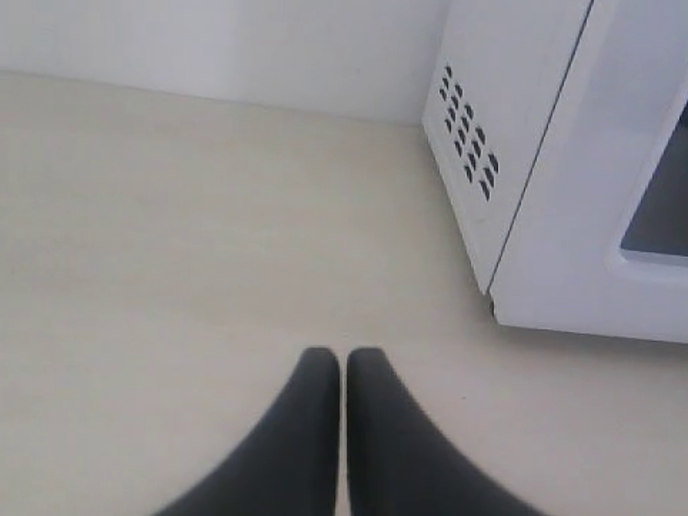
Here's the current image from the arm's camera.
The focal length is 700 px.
Which is the more faraway one, the side vents at x=468, y=144 or the point at x=67, y=308? Answer in a sentence. Of the side vents at x=468, y=144 and the point at x=67, y=308, the more distant from the viewpoint is the side vents at x=468, y=144.
Which is the more faraway one, the point at x=366, y=71 or the point at x=544, y=49? Answer in a sentence. Of the point at x=366, y=71 and the point at x=544, y=49, the more distant from the viewpoint is the point at x=366, y=71.
Which is the more faraway one, the point at x=411, y=441 or the point at x=554, y=4? Answer in a sentence. Of the point at x=411, y=441 and the point at x=554, y=4, the more distant from the viewpoint is the point at x=554, y=4.
Which is the more faraway one, the point at x=142, y=148 or the point at x=608, y=391? Answer in a sentence. Of the point at x=142, y=148 and the point at x=608, y=391, the more distant from the viewpoint is the point at x=142, y=148.
what's the real distance the side vents at x=468, y=144 to the point at x=411, y=441
Answer in cm. Answer in a sentence. The actual distance between the side vents at x=468, y=144 and the point at x=411, y=441 is close to 43.5 centimeters.
Please determine how far apart the point at x=608, y=391 and the point at x=554, y=4 are. Answer in cm. Answer in a sentence. From the point at x=608, y=391 to the point at x=554, y=4 it is 21.7 centimeters.
Tell me how far it is between the point at x=544, y=49 and the point at x=366, y=71. Answer in cm. Answer in a sentence. A string stretched from the point at x=544, y=49 to the point at x=366, y=71 would measure 27.3 centimeters.
